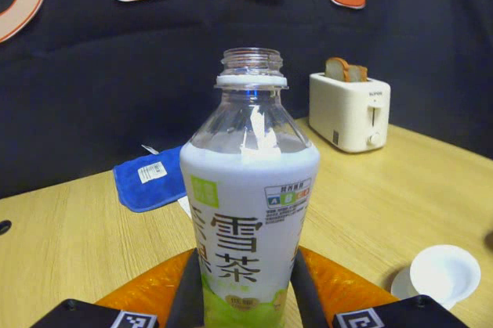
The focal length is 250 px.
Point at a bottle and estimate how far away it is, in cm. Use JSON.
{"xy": [249, 204], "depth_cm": 8.6}
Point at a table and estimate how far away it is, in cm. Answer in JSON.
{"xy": [55, 251], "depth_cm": 28.1}
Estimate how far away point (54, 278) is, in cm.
23.0
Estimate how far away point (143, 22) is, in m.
0.397
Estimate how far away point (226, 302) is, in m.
0.108
